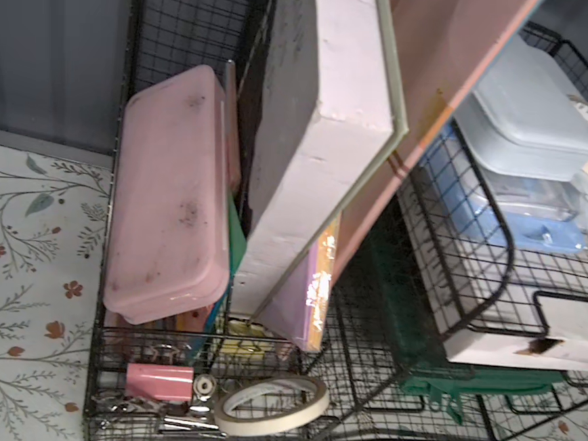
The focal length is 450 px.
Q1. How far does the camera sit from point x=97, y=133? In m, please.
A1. approx. 0.510 m

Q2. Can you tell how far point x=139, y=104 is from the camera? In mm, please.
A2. approx. 399 mm

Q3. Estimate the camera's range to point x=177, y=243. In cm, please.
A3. approx. 30.2 cm

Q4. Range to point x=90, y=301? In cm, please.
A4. approx. 39.0 cm

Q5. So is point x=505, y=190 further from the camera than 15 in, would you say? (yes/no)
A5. no

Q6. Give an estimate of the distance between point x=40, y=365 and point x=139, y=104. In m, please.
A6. approx. 0.217 m

